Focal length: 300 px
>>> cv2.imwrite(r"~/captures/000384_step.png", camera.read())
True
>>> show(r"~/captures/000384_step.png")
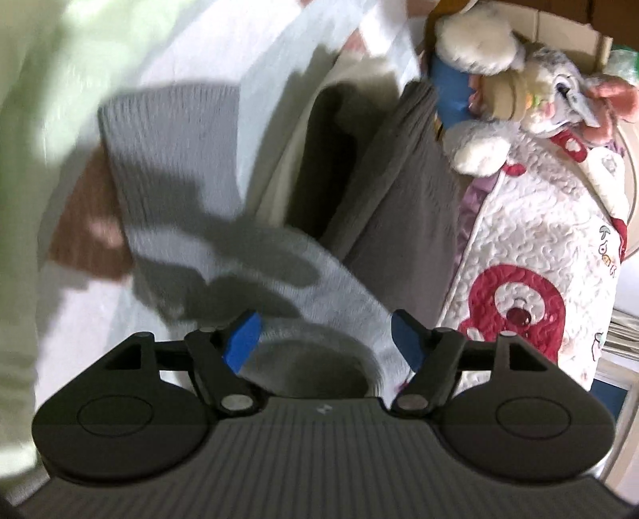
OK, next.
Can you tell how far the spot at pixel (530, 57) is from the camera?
385 millimetres
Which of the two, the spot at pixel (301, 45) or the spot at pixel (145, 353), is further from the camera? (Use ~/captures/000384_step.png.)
the spot at pixel (301, 45)
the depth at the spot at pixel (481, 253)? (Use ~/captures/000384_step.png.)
541 millimetres
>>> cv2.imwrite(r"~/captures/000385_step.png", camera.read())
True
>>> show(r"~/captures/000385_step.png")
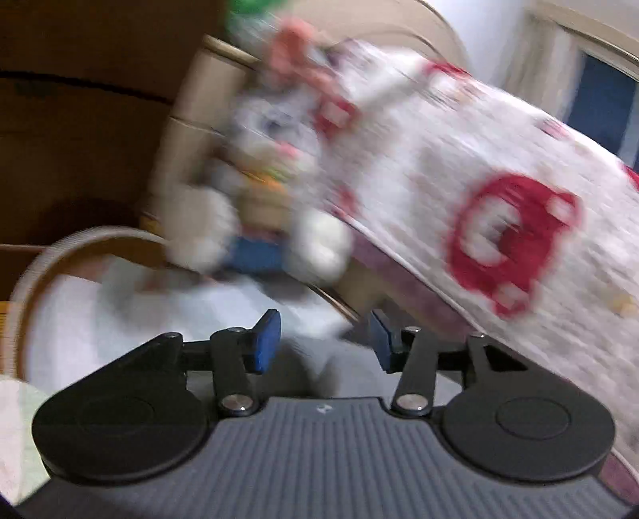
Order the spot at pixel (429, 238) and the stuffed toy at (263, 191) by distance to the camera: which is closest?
the stuffed toy at (263, 191)
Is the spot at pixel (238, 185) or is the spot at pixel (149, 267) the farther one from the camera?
the spot at pixel (238, 185)
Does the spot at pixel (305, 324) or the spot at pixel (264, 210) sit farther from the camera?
the spot at pixel (305, 324)
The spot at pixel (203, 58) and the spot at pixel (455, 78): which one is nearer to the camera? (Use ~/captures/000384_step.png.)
the spot at pixel (203, 58)
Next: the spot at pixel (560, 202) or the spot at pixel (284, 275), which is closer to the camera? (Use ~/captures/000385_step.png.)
the spot at pixel (560, 202)
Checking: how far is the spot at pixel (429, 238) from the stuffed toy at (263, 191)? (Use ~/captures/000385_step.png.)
292 millimetres
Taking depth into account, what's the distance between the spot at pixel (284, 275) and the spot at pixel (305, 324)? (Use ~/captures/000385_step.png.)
136 millimetres
